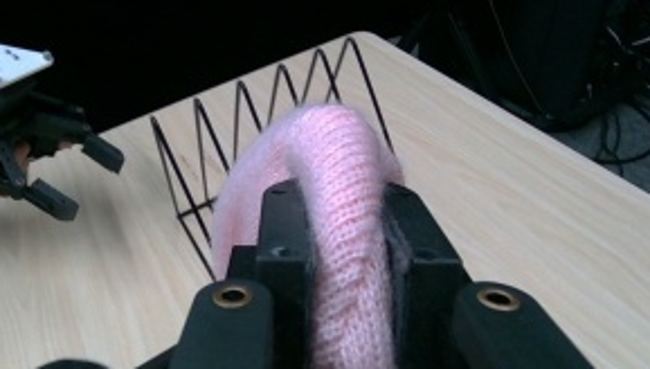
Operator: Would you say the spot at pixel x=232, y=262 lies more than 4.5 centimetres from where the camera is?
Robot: Yes
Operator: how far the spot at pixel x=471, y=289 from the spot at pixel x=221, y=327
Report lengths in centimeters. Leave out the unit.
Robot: 3.7
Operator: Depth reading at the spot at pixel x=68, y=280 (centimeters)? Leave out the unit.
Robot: 43.8
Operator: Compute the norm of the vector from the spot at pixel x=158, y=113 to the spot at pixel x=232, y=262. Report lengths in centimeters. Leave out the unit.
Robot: 57.7
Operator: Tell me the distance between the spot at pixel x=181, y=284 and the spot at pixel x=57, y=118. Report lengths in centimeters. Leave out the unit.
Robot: 18.6
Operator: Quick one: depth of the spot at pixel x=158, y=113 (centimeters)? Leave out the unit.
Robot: 61.9
